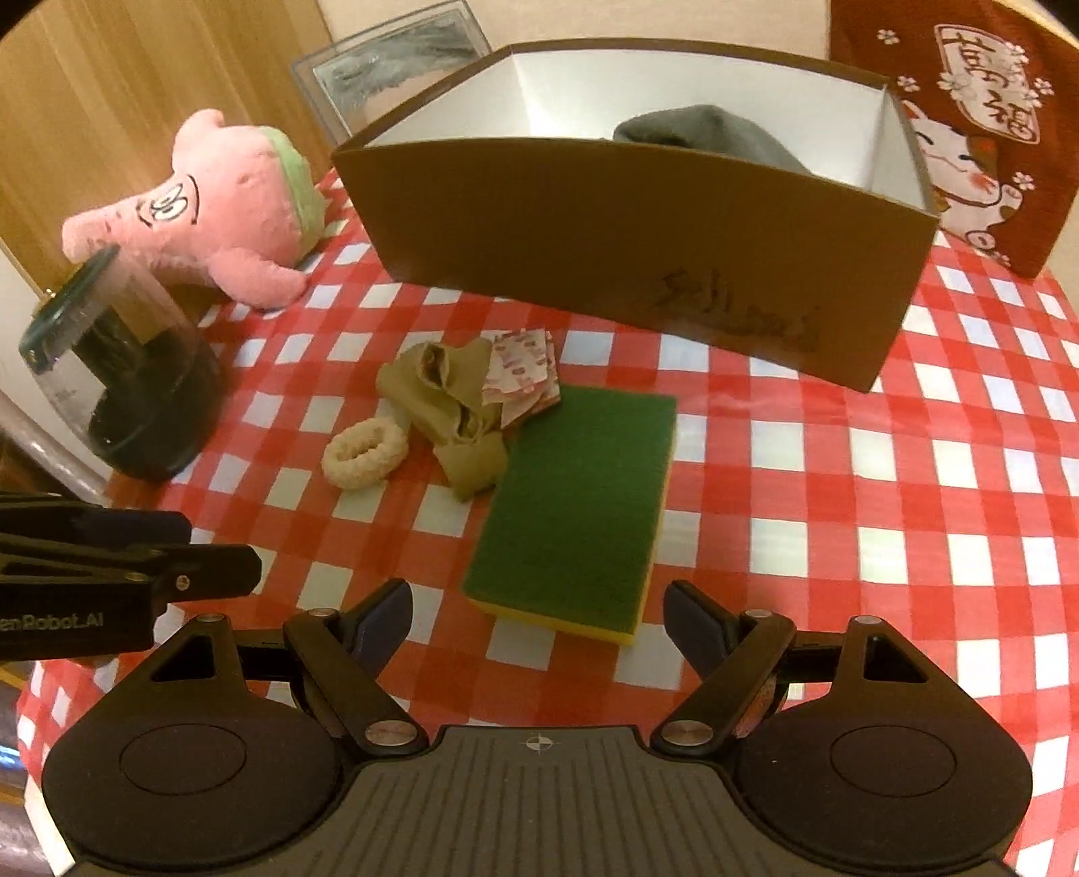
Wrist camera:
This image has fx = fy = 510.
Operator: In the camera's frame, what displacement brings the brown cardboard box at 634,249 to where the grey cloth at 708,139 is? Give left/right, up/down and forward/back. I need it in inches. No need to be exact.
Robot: Right: 3 inches, then up: 4 inches, then forward: 2 inches
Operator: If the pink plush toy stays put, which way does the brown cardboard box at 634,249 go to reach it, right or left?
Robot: Left
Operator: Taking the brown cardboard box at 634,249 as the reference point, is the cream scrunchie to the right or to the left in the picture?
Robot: Left
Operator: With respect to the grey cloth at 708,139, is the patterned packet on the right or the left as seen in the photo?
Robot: Left
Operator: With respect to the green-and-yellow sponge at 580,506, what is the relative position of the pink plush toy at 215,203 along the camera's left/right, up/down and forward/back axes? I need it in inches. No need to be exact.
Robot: Left: 11 inches, then up: 9 inches, then forward: 4 inches
